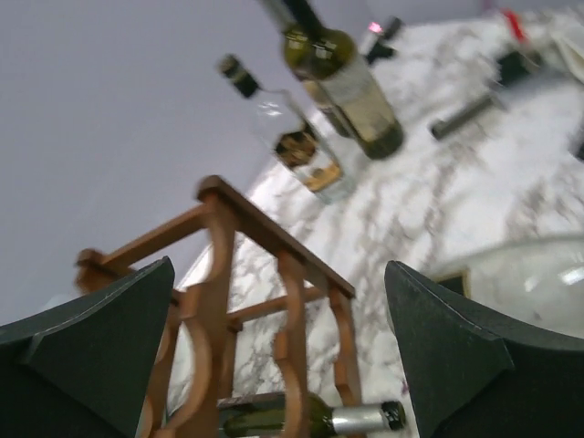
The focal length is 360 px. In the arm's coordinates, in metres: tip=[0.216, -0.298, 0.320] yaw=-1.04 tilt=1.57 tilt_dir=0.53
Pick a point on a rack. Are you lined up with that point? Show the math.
Rack: pixel (228, 228)
Spot straight below the gripper: (471, 408)
Gap right in the image ≈ -0.112 m
Gap up in the image ≈ 0.120 m
Image right, in the arm's axes = (cos(yaw), sin(yaw)) = (cos(-1.04), sin(-1.04)) = (0.506, -0.862)
Image up, in the arm's axes = (-sin(yaw), cos(yaw)) = (0.862, 0.506)
Move = gap right * image right + gap up * image up = -0.112 * (0.506, -0.862) + 0.120 * (0.862, 0.506) = (0.047, 0.157) m
Target = tip + move = (0.216, -0.298) + (0.047, 0.157) = (0.263, -0.141) m
Distance to move = sqrt(0.047^2 + 0.157^2) = 0.164 m
Lined up (within 0.02 m)? 0.164 >= 0.02, so no
